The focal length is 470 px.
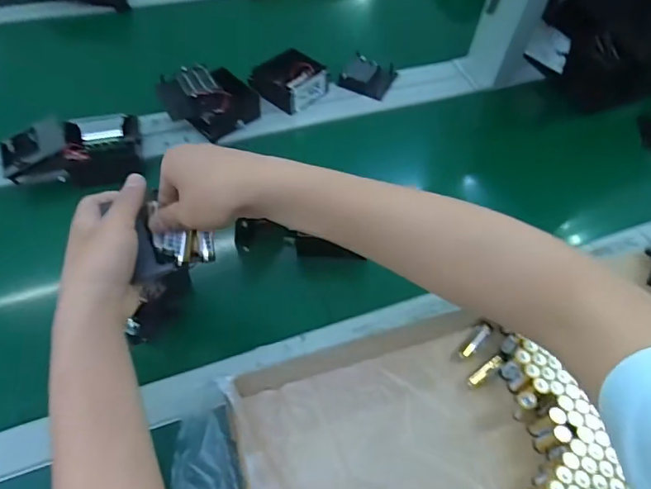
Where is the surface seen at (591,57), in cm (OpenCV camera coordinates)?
(40.7, -28.7, 72.5)

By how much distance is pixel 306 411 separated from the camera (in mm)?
441

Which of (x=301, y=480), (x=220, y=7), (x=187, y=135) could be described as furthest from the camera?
(x=220, y=7)

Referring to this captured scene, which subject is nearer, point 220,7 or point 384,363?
point 384,363

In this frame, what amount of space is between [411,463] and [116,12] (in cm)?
88.5

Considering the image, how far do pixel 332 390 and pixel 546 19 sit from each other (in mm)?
689

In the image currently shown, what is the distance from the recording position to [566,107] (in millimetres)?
794

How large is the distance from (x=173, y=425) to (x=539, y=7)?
70.5 cm

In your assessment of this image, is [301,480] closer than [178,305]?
Yes

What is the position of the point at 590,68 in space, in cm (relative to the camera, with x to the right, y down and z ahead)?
(40.9, -27.3, 73.1)

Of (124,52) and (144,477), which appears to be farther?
(124,52)

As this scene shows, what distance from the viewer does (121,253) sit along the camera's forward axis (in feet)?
1.222

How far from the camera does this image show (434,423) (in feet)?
1.436

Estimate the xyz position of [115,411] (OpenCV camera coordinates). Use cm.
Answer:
(-15.2, 12.1, 34.1)

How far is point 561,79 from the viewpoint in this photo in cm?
77.2

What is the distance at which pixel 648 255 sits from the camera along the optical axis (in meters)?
0.561

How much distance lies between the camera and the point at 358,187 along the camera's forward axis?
0.339m

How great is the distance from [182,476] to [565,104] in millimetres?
781

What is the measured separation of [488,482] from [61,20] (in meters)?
0.980

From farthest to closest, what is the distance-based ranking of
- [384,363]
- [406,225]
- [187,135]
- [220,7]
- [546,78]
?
[220,7] → [546,78] → [187,135] → [384,363] → [406,225]

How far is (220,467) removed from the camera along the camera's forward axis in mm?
413

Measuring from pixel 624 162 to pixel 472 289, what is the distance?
0.621m

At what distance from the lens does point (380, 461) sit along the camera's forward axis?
0.422 meters
